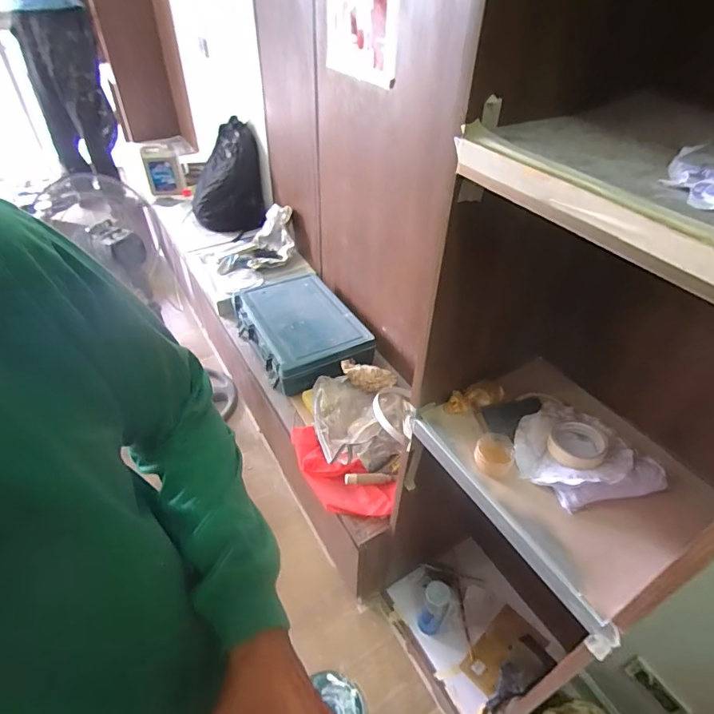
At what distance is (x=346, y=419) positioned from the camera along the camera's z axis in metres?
1.324

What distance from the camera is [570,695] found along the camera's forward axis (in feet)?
3.550

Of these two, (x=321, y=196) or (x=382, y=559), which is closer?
(x=382, y=559)

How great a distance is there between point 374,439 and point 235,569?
932 mm

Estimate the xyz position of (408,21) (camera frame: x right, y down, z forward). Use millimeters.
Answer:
(116, -755, 1032)

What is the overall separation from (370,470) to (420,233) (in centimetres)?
68.3

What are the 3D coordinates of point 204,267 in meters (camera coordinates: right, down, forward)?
(-0.683, -0.397, 2.047)

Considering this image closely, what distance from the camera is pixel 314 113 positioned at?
1.607m

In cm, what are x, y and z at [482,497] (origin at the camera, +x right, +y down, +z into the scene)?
(20.2, 22.5, 73.5)

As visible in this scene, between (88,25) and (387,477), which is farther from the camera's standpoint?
(88,25)

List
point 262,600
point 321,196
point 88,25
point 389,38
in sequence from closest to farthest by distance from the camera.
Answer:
1. point 262,600
2. point 389,38
3. point 321,196
4. point 88,25

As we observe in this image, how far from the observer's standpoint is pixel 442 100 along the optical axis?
1.081 m

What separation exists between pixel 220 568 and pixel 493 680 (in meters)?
1.172

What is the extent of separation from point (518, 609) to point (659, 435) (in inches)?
31.54

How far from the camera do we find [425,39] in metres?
1.032

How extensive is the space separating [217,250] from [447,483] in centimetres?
144.9

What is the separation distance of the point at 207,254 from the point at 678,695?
2047mm

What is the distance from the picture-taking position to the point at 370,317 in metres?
1.591

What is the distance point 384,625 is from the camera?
4.420 ft

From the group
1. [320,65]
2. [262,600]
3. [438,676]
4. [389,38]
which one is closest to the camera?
[262,600]

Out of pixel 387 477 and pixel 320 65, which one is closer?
pixel 387 477

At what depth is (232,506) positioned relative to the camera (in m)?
0.370

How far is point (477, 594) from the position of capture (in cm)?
136.2
